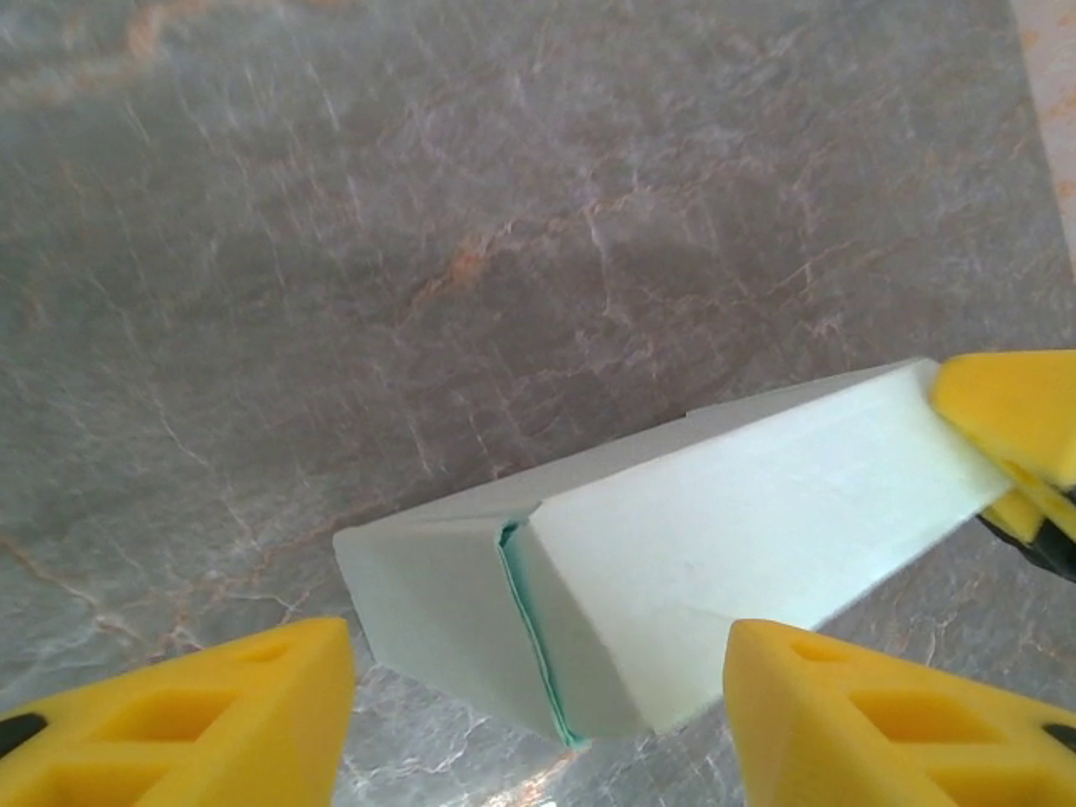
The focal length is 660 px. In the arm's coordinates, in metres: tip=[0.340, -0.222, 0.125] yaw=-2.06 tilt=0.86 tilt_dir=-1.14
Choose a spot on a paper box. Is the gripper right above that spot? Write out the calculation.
Paper box: at (565, 596)
Spot straight below the gripper: (311, 595)
Offset right in the image ≈ 0.010 m
Offset up in the image ≈ 0.005 m
Image right, in the arm's axes = (cos(yaw), sin(yaw)) = (cos(-2.06), sin(-2.06)) = (-0.470, -0.883)
Image up, in the arm's axes = (-sin(yaw), cos(yaw)) = (0.883, -0.470)
Move = offset right · image right + offset up · image up = 0.010 · (-0.470, -0.883) + 0.005 · (0.883, -0.470) = (0.000, -0.011) m
New position = tip + move = (0.340, -0.222) + (0.000, -0.011) = (0.340, -0.233) m
Length of the move = √(0.000² + (-0.011)²) = 0.011 m
Lined up (within 0.02 m)? 0.011 < 0.02, so yes
